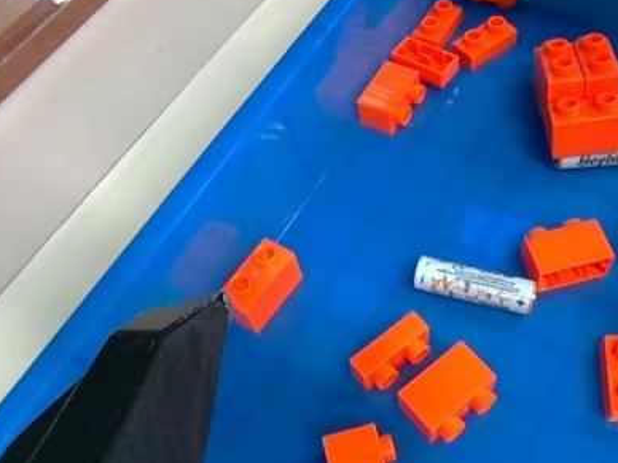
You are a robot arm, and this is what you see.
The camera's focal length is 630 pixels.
Is the surface at (451,171) nearer to the point the photo was taken from than the surface at (548,387)?
(A) No
(B) Yes
Answer: (A)
Compare the depth of the surface at (35,64) and the battery near (473,285). Which is farther?
(A) the battery near (473,285)
(B) the surface at (35,64)
Answer: (B)
Which is closer to the camera if you compare the surface at (204,126) and the surface at (543,311)?
(A) the surface at (204,126)
(B) the surface at (543,311)
Answer: (B)
Estimate the distance from the camera to the surface at (3,143).
(A) 62 cm
(B) 32 cm
Answer: (B)
Work out how far the surface at (464,433) is from the camera's viewpoint.
(A) 37 cm
(B) 66 cm
(C) 21 cm
(D) 12 cm
Answer: (C)
Please compute the straight-line distance between the battery near (473,285) and the surface at (543,311).
(A) 3 cm
(B) 27 cm
(C) 6 cm
(D) 13 cm
Answer: (A)
